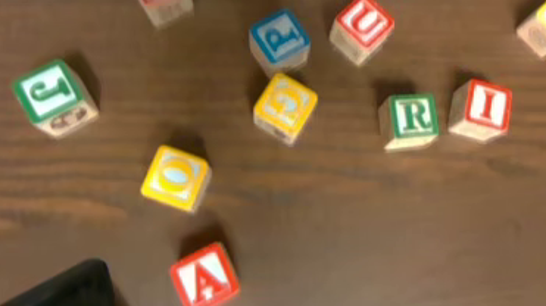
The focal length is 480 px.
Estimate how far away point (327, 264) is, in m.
0.302
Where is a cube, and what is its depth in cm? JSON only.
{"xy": [284, 108], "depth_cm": 29.1}
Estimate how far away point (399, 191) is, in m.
0.321
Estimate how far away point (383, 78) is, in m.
0.339
